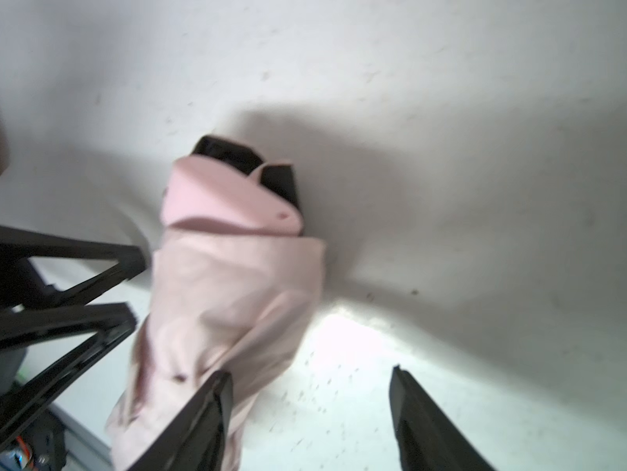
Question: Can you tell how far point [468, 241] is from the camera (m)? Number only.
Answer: 0.106

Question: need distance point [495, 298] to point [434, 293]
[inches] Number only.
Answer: 0.9

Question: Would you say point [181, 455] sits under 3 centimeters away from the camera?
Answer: no

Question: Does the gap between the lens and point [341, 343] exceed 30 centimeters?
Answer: no

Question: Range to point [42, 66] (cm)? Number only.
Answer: 19.7

